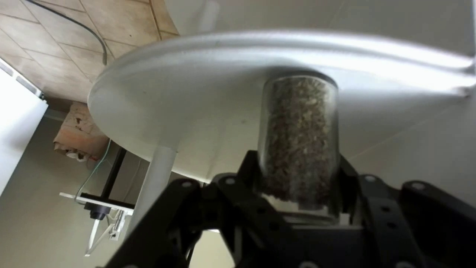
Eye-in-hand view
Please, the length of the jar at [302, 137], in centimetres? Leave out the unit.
7.3
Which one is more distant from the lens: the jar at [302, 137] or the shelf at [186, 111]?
shelf
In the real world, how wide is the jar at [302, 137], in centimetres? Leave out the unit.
4.2
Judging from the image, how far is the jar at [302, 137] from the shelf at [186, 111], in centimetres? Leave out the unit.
12.8
